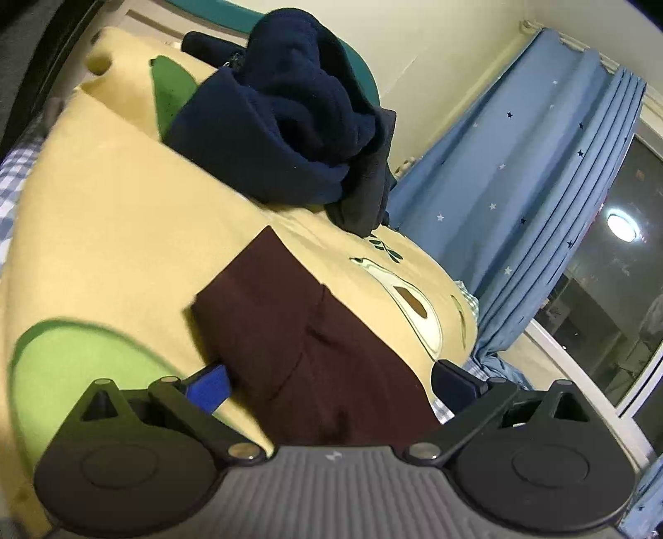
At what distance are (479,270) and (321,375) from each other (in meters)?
1.262

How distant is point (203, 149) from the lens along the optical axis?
0.219 meters

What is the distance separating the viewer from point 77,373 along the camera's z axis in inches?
3.10

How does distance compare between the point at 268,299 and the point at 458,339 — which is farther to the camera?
the point at 458,339

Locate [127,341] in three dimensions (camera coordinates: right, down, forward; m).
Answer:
(-0.083, 0.021, 0.101)

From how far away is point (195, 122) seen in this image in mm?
207

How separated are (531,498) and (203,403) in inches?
4.20

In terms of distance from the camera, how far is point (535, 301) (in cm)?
106.3

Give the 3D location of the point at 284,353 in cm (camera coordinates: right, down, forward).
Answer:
(-2.6, 3.3, 15.2)

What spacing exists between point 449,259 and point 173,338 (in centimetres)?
139.5

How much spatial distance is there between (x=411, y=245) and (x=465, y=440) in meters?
0.680

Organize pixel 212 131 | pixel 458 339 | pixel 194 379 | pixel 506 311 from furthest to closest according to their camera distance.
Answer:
pixel 506 311
pixel 458 339
pixel 212 131
pixel 194 379

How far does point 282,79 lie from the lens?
9.50 inches

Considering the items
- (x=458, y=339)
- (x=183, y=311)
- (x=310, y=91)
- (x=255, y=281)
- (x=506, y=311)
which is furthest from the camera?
(x=506, y=311)

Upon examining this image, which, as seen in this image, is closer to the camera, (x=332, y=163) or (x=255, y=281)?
(x=255, y=281)

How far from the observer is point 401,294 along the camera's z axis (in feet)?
1.124

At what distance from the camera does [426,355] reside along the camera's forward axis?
0.303 meters

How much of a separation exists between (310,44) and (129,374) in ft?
1.121

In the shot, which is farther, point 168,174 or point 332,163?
point 332,163

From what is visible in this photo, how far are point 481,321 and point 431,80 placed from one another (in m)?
1.086

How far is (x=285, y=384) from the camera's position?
0.143 meters

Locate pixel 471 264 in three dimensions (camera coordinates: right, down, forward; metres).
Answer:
(0.611, -0.102, 1.277)

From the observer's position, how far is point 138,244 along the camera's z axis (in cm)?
12.4
